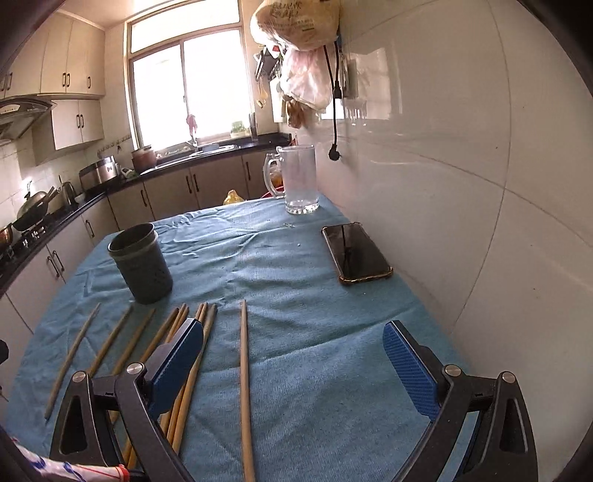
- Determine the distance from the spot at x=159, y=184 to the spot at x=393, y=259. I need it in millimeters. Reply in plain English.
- distance from the spot at x=159, y=184 to the spot at x=393, y=259 is roughly 1502 mm
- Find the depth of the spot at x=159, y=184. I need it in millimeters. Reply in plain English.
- By my estimate, the spot at x=159, y=184 is 1324 mm from the camera.
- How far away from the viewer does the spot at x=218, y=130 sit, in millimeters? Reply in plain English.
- The z-distance from the camera to the spot at x=218, y=130 is 1761 mm.
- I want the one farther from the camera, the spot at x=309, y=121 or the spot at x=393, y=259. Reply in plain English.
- Comparing the spot at x=309, y=121 with the spot at x=393, y=259, the object at greater depth is the spot at x=309, y=121.
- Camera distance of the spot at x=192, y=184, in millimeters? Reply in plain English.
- Relative to the camera, the spot at x=192, y=184 sits at a depth of 1386 mm.
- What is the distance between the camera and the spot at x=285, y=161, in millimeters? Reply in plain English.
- The camera sees the spot at x=285, y=161 at a depth of 468 mm.
